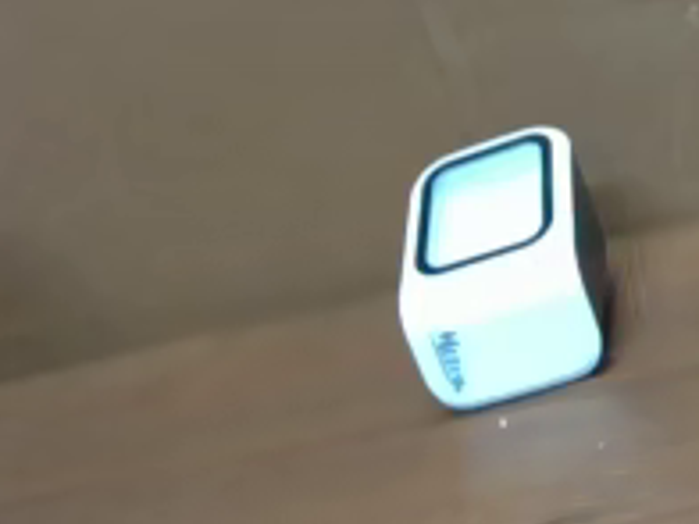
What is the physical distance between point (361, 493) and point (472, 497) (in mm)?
67

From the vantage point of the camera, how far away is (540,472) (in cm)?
47.7

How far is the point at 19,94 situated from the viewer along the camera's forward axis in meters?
0.817

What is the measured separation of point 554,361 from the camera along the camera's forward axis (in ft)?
1.728

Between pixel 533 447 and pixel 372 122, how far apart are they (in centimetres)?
27.1

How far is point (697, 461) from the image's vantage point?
0.431 metres

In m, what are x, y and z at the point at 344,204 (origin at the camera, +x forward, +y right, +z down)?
(0.745, 0.000, -0.036)

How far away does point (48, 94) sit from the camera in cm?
80.6

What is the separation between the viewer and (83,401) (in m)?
0.826

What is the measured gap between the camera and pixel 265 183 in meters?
0.764

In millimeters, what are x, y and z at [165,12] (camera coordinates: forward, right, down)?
(731, -104, -148)

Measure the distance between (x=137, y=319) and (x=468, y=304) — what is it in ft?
1.327

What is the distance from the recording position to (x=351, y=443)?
0.584 m

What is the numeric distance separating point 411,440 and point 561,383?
0.077 metres

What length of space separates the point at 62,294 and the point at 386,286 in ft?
0.860

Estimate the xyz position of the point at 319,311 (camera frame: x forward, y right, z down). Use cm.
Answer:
(77.9, -1.6, 3.3)

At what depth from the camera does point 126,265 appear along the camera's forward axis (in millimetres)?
856
